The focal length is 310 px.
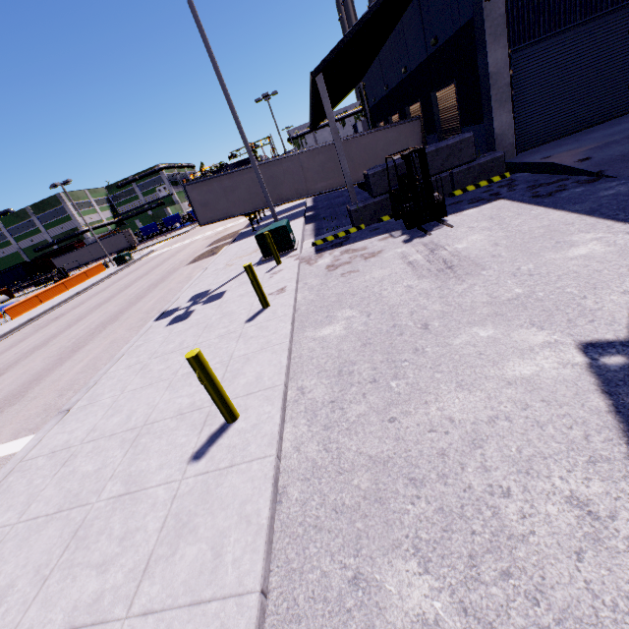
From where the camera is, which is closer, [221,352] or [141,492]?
[141,492]

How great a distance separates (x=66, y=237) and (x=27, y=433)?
80389mm

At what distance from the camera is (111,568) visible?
10.3 ft

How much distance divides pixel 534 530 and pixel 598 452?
93 centimetres

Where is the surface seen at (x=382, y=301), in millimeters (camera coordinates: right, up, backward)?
(1399, 272, -6441)

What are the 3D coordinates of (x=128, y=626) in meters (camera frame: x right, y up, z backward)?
(-1.55, -2.60, -2.62)

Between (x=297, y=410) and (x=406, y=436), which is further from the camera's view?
(x=297, y=410)

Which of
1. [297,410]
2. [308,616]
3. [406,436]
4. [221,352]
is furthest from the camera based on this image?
[221,352]

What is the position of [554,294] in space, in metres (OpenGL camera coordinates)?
(3.61, 0.30, -4.72)

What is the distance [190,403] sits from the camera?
530 cm

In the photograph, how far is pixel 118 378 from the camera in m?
7.29

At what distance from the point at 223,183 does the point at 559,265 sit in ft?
64.1

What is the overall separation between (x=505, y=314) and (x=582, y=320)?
0.88 meters

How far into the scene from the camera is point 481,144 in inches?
530

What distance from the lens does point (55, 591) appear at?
3131mm

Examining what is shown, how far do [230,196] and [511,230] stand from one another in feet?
58.0

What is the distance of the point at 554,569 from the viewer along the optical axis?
2.15 meters

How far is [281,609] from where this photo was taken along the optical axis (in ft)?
8.13

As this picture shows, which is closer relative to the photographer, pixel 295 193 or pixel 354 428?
pixel 354 428

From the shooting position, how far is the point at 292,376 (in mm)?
5203

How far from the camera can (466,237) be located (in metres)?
7.89

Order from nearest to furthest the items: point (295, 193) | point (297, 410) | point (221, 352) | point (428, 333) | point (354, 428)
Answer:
1. point (354, 428)
2. point (297, 410)
3. point (428, 333)
4. point (221, 352)
5. point (295, 193)

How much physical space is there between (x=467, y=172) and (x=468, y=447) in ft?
38.4
